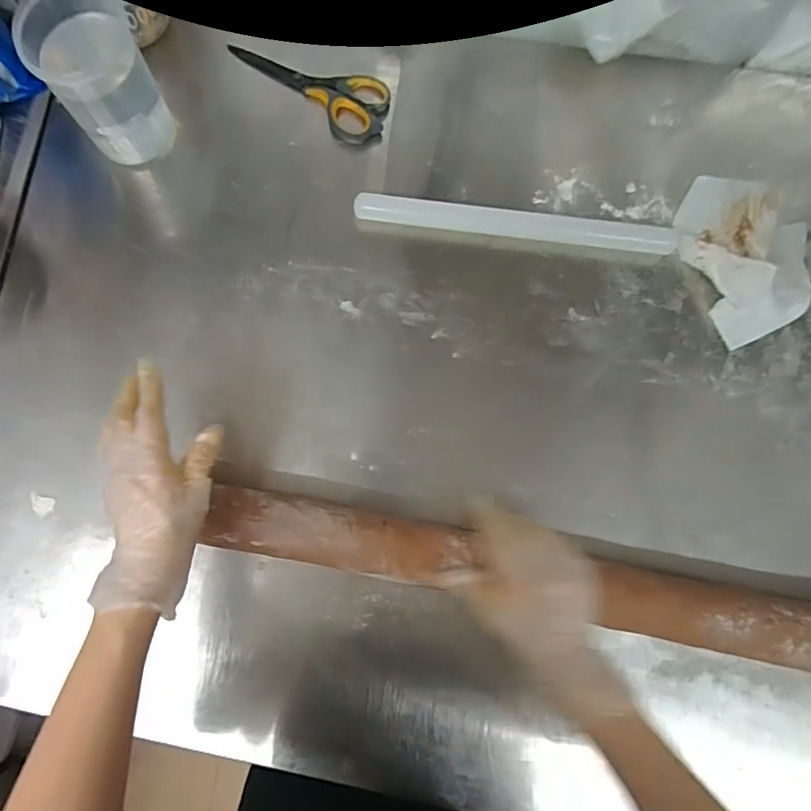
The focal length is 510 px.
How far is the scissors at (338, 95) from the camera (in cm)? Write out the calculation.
Edge pixels: (228, 50), (387, 86)
Actual size parallel to the image plane ≈ 17.9 cm
Apparent size = sqrt((387 - 228)^2 + (86 - 50)^2) = 163 px
Distance = focal length * actual size / apparent size = 510 * 17.9 / 163 = 56.0 cm
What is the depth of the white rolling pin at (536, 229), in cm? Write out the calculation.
Edge pixels: (353, 206), (678, 243)
Actual size parallel to the image plane ≈ 33.6 cm
Apparent size = sqrt((678 - 353)^2 + (243 - 206)^2) = 327 px
Distance = focal length * actual size / apparent size = 510 * 33.6 / 327 = 52.4 cm
